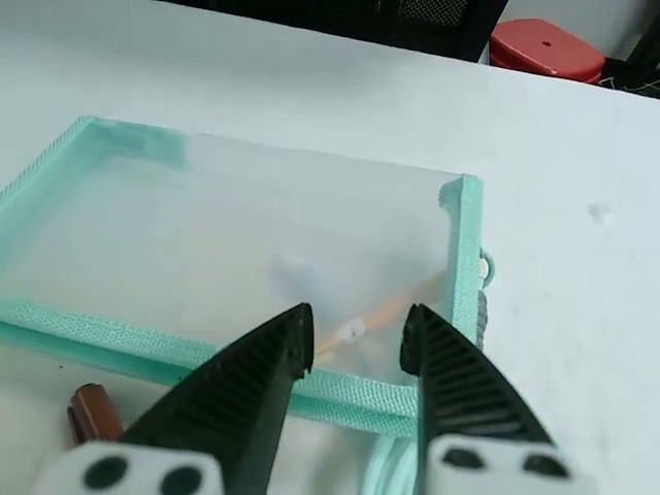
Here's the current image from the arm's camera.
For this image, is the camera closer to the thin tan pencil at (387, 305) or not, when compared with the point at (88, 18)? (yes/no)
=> Yes
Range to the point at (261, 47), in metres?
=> 0.357 m
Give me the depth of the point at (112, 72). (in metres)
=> 0.310 m
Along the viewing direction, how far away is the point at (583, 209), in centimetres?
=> 29.7 cm
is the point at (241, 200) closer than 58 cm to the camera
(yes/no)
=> Yes
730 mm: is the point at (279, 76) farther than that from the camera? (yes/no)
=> No
